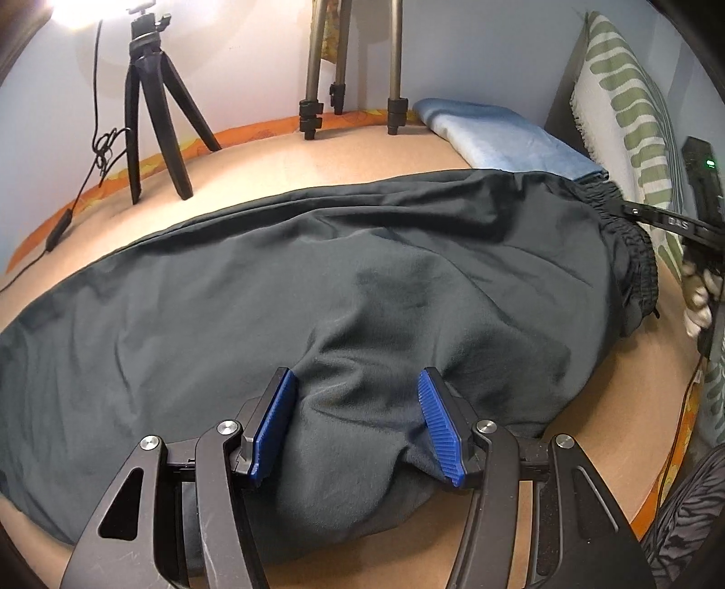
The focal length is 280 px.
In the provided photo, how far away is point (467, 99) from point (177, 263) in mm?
502

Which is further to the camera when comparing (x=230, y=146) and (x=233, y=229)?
(x=230, y=146)

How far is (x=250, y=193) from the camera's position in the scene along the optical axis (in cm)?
21.2

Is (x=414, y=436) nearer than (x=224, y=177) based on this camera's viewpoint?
Yes

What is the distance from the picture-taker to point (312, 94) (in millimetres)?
237

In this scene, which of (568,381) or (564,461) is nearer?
(564,461)

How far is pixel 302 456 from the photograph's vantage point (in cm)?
8.5

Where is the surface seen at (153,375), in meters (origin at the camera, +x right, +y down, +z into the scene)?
(-0.110, 0.040, 0.116)

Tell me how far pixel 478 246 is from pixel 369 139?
0.624 feet

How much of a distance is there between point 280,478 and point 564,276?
20.3 centimetres

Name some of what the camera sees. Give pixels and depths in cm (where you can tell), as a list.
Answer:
- dark pants (317, 281): 14.9 cm
- small black tripod (154, 118): 15.2 cm
- green-and-white patterned pillow (635, 118)
- gathered elastic waistband (635, 254)
- taller grey tripod (341, 56)
- tan bed (281, 159): 24.5 cm

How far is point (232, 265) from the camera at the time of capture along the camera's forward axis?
0.16 metres

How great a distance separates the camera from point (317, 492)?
78 millimetres

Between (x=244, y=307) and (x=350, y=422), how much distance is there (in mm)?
87

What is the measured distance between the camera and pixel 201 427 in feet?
0.34

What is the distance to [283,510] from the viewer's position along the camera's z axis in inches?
2.89

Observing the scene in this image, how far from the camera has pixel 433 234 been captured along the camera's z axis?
18.2 cm

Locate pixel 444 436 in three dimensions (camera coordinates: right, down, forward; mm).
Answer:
(27, 42, 76)
